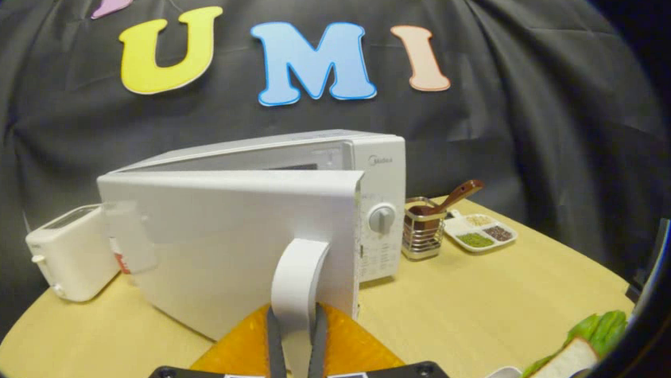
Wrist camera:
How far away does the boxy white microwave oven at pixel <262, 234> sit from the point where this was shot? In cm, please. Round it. About 14 centimetres.
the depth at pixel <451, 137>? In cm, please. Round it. About 83 centimetres.
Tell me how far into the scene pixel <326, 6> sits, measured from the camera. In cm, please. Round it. About 63 centimetres.
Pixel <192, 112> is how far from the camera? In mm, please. About 577 millimetres.
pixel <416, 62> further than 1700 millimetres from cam No.
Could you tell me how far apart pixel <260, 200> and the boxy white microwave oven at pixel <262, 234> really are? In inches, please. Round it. About 1 inch.
